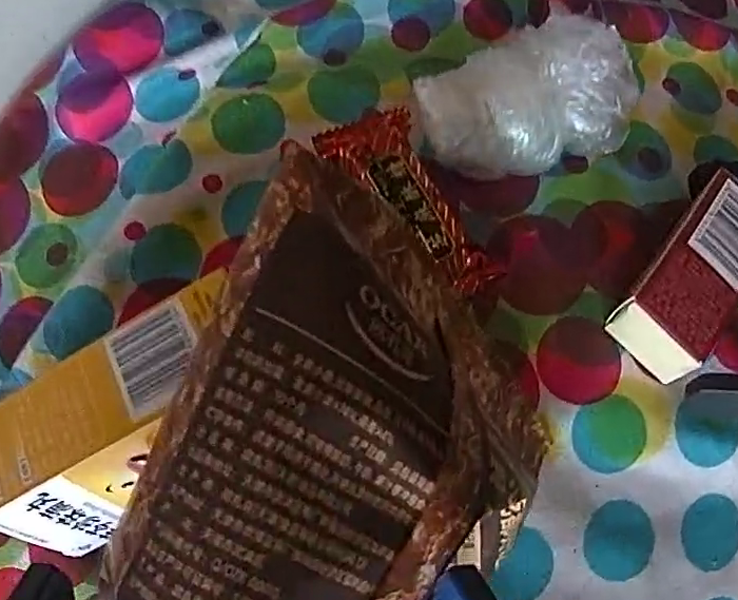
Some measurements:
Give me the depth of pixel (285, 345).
4.3 inches

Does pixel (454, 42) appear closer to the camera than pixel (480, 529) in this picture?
no

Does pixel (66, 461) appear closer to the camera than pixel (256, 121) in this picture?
yes

